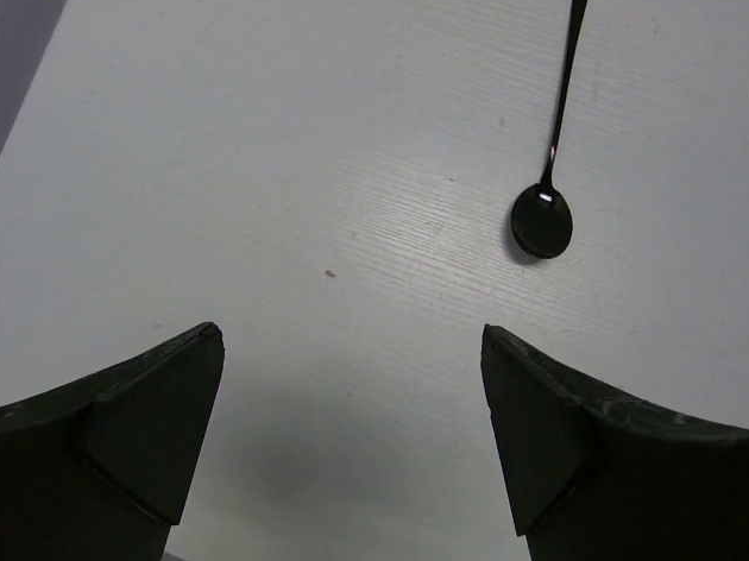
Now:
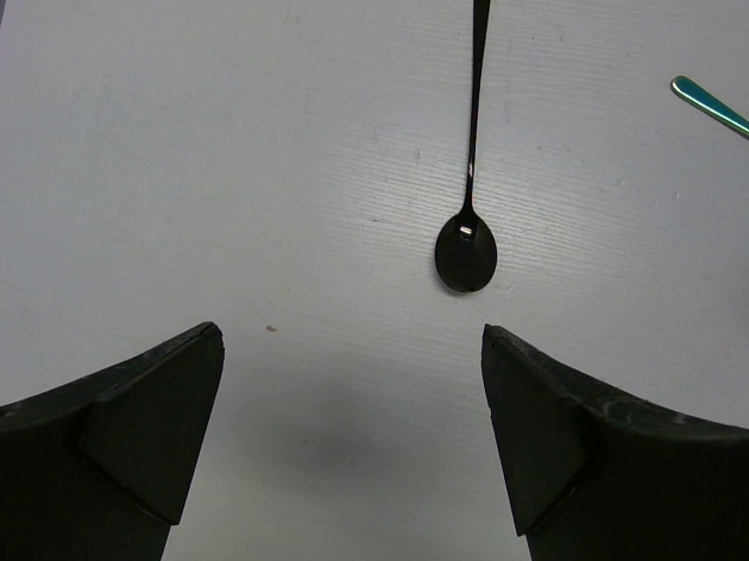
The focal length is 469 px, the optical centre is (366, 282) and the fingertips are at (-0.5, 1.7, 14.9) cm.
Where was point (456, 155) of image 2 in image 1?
[540, 126]
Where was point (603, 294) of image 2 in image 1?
[669, 282]
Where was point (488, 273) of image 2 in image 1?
[561, 244]
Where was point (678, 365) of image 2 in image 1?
[735, 361]
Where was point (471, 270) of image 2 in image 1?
[545, 238]
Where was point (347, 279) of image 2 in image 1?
[416, 234]
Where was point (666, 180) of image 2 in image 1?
[741, 179]
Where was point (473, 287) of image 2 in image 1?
[547, 254]
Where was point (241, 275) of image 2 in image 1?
[307, 217]
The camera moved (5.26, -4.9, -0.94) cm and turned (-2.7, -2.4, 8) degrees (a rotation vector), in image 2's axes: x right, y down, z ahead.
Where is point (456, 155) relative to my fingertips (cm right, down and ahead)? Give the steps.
Match in image 1: (540, 126)
Lens distortion: small
With the camera's turn undone = (540, 126) rotated by (2.7, 2.4, -8) degrees = (540, 73)
Disparity in x = 540 - 456 = 84 px
Pixels from centre = 540 - 366 = 174 px
Depth = (focal length · move right - pixels from centre · move ahead) / disparity = (469 · 5.26 - 174 · (-0.94)) / 84 = (2466.94 - (-163.56)) / 84 = 2630.5 / 84 = 31.3 cm
Right of the camera = (x - centre x) · depth / focal length = (456 - 366) · 31.3 / 469 = 6.0 cm
Down from the camera = (y - centre y) · depth / focal length = (155 - 282) · 31.3 / 469 = -8.5 cm
Offset = (right, down, depth) - fingertips = (6.0, -8.5, 31.3) - (-0.5, 1.7, 14.9) = (6.5, -10.2, 16.4) cm
Between the fingers? no
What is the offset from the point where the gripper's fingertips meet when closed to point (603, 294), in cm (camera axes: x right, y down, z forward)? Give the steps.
Match in image 1: (669, 282)
Lens distortion: small
With the camera's turn undone = (669, 282) rotated by (2.7, 2.4, -8) degrees = (694, 215)
Disparity in x = 694 - 603 = 91 px
Pixels from centre = 694 - 366 = 328 px
Depth = (focal length · move right - pixels from centre · move ahead) / disparity = (469 · 5.26 - 328 · (-0.94)) / 91 = (2466.94 - (-308.32)) / 91 = 2775.26 / 91 = 30.5 cm
Right of the camera = (x - centre x) · depth / focal length = (603 - 366) · 30.5 / 469 = 15.4 cm
Down from the camera = (y - centre y) · depth / focal length = (294 - 282) · 30.5 / 469 = 0.8 cm
Offset = (right, down, depth) - fingertips = (15.4, 0.8, 30.5) - (-0.5, 1.7, 14.9) = (15.9, -0.9, 15.6) cm
Between the fingers? no
